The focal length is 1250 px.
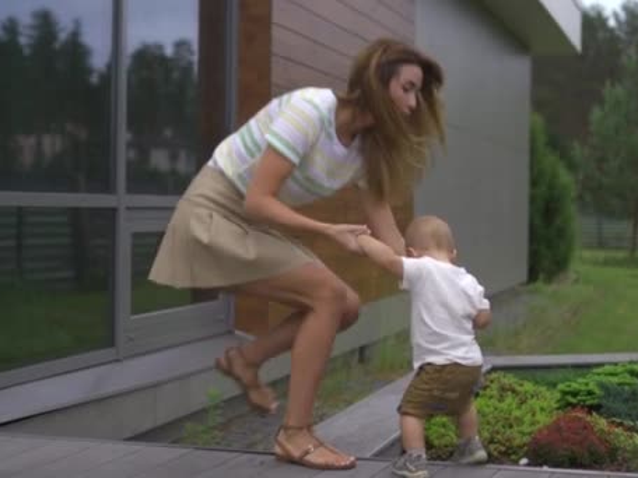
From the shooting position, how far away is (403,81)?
3989mm

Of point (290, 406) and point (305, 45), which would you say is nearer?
point (290, 406)

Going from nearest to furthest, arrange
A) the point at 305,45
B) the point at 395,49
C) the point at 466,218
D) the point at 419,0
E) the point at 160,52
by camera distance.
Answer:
the point at 395,49
the point at 160,52
the point at 305,45
the point at 419,0
the point at 466,218

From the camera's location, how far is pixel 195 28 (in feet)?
23.3

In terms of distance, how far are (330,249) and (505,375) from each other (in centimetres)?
176

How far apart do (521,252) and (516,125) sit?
1.94 meters

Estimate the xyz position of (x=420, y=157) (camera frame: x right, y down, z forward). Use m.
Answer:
(0.34, -0.27, 4.19)

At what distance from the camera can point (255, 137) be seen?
13.5 feet

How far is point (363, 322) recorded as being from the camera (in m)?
9.29

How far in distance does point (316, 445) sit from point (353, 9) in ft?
18.4

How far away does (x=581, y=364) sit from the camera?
7713 mm

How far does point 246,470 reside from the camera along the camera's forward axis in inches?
159

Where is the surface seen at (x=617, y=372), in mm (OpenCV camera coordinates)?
(1586, 709, 6628)

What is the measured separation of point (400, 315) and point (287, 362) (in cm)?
328

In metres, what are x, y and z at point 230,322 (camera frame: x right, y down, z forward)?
(-0.52, 0.49, 7.36)

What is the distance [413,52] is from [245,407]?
338 cm

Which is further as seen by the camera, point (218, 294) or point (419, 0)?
point (419, 0)

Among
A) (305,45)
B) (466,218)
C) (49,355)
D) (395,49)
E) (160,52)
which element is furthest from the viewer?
(466,218)

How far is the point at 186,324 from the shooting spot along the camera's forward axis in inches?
270

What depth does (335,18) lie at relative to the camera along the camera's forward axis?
28.5ft

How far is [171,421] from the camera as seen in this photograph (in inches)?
234

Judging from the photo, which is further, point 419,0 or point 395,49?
point 419,0

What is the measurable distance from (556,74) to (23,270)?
2119 inches
